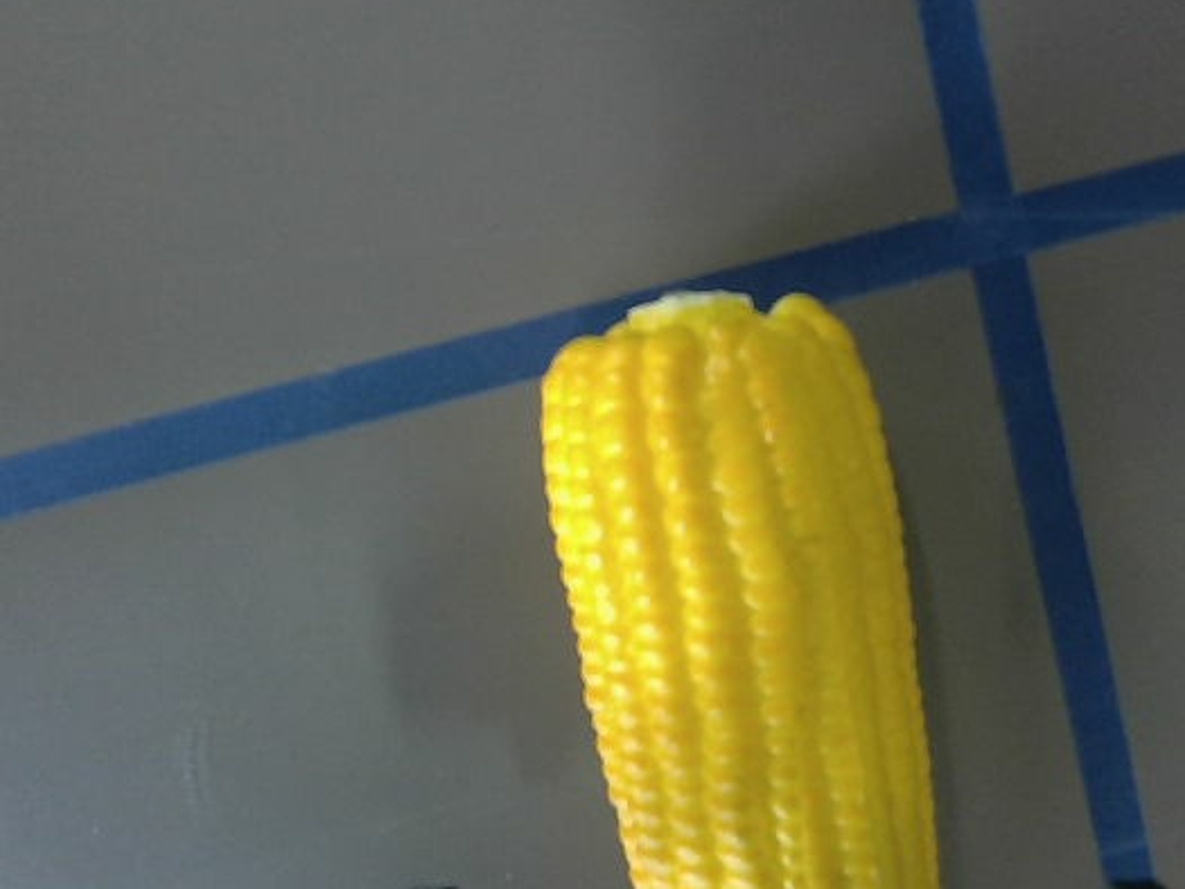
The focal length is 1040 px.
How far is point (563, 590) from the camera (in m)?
0.188
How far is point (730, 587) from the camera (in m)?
0.140
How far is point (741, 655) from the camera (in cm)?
14.1
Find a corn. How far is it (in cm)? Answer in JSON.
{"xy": [723, 497], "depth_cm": 13.9}
